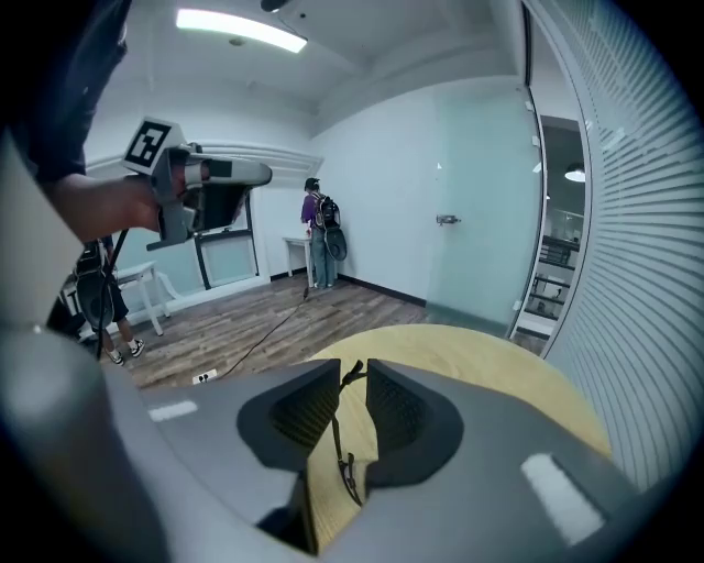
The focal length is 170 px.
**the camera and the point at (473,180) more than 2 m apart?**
No

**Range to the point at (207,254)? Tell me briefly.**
Roughly 2.15 m from the viewpoint.

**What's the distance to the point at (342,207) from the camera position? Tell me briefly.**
The depth is 2.32 m.

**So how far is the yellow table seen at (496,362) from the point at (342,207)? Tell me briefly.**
That's roughly 2.44 m.

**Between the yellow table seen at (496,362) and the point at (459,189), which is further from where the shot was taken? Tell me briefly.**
I think the point at (459,189).

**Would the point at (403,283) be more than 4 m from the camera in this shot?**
No

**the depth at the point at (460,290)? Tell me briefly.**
Roughly 1.45 m from the viewpoint.

